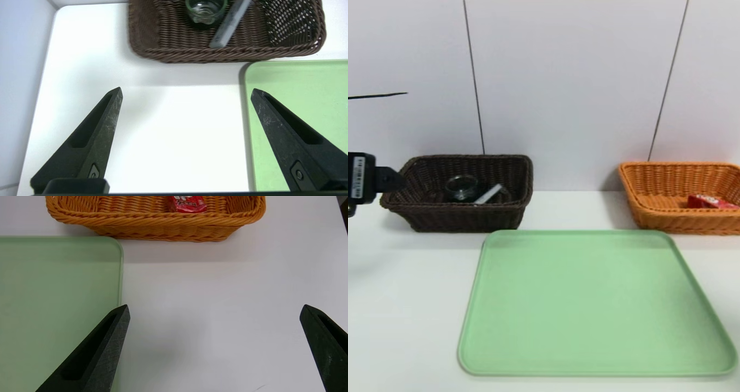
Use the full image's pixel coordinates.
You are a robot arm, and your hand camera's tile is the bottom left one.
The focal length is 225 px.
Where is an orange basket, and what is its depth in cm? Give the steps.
Location: (155, 223)
Edge pixels: (55, 219), (259, 219)
Span in pixels = 259 − 55 = 204 px
Real span ≈ 27.3 cm
Depth = focal length × real span ÷ span in pixels = 225 × 27.3 ÷ 204 = 30.1 cm
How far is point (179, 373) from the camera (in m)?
0.32
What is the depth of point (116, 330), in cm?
10.0
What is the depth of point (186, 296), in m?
0.35
